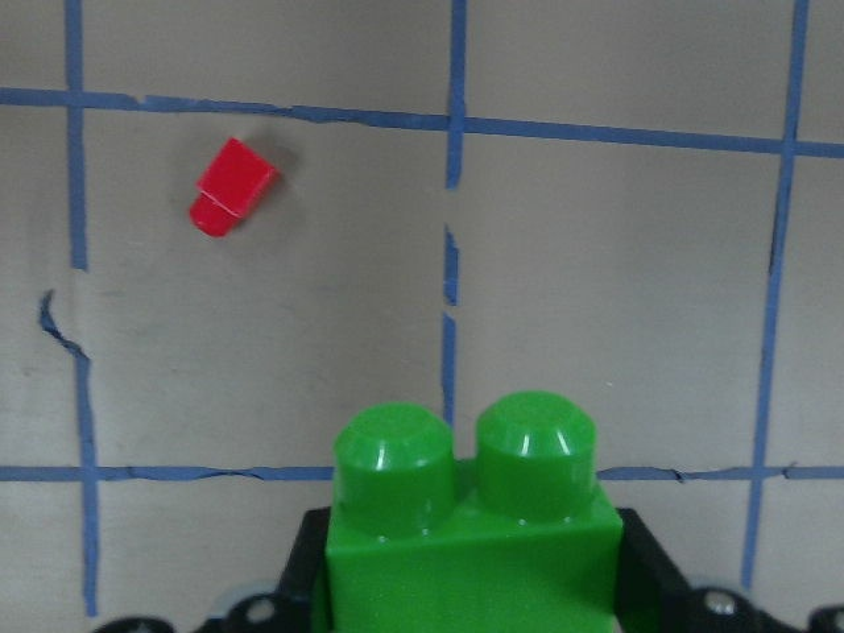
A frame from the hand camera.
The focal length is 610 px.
Were the small red block at <239, 177> and the green block at <496, 541> swapped, would the camera then see the green block at <496, 541> to the left or right of the small red block at <239, 177>? Format: JSON
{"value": "left"}
If the picture loses rows of pixels from its bottom, does the small red block at <239, 177> outlast the green block at <496, 541>? Format: JSON
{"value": "yes"}
Going from the top of the image toward the bottom, which do you get to later: the green block at <496, 541> or the small red block at <239, 177>? Format: JSON
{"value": "the green block"}
Suppose the planner mirrors the frame horizontally. Which side, right or left, holds the small red block at <239, 177>? Format: JSON
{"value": "right"}
A list sorted from nearest to farthest from the camera puts the small red block at <239, 177> before the green block at <496, 541>. Is that order correct or wrong? Format: JSON
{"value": "wrong"}
If the only one of the small red block at <239, 177> and the green block at <496, 541> left unmoved is the one nearest the lens, is the green block at <496, 541> left unmoved? Format: JSON
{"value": "yes"}
